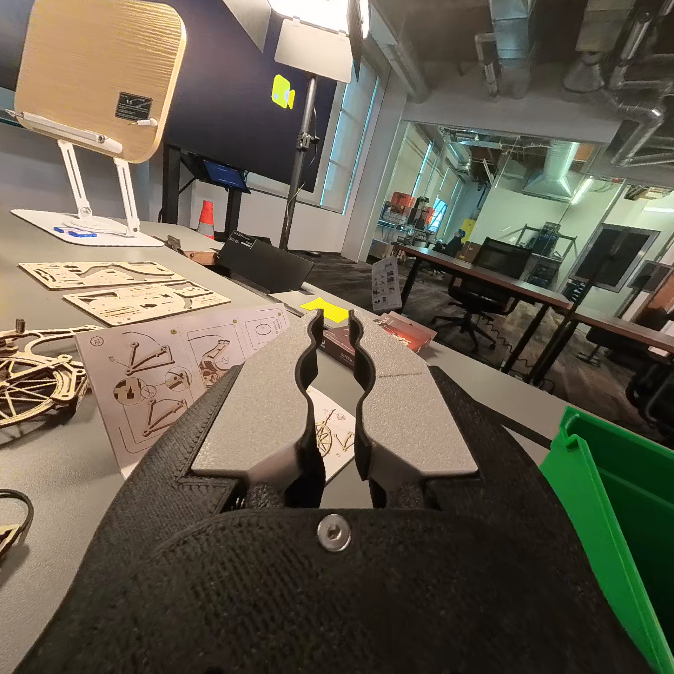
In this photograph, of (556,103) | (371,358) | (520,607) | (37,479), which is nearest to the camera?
(520,607)

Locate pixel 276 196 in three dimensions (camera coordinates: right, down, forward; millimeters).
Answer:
(-788, -1825, 3681)

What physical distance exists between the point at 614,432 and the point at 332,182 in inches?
205.31

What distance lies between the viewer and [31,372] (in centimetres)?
19.3

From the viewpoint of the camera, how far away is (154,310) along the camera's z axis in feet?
1.118

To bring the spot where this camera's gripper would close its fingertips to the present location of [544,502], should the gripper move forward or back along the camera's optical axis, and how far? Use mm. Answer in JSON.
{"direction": "back", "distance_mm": 95}

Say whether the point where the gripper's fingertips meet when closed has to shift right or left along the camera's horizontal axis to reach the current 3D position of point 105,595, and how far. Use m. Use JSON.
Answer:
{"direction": "left", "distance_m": 0.037}

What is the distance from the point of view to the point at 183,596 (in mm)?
43

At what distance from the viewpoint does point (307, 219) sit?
14.763 ft

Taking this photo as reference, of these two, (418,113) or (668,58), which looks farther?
(418,113)

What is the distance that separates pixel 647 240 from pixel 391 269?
146.6 cm

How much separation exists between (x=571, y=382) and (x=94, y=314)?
134.71 inches

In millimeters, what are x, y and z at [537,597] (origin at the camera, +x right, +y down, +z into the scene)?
(30, 39, 43)

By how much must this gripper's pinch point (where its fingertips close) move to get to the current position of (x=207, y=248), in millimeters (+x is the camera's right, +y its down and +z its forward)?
(-314, -201, 534)

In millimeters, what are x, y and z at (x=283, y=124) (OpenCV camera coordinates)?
(-340, -1362, 1809)

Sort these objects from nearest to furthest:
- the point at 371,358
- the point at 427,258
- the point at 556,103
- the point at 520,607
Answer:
1. the point at 520,607
2. the point at 371,358
3. the point at 427,258
4. the point at 556,103

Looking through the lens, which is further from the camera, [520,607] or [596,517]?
[596,517]

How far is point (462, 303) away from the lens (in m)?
2.638

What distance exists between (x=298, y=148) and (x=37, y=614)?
2.695 feet

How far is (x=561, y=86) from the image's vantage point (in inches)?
139.30

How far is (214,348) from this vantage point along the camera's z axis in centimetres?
22.8

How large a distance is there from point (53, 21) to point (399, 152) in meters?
5.437

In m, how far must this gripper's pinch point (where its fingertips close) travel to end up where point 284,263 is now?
0.493

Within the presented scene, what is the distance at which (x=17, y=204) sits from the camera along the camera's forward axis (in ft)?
6.627

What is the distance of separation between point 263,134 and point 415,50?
3.430 meters

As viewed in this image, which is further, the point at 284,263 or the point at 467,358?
the point at 284,263

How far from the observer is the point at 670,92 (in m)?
2.983
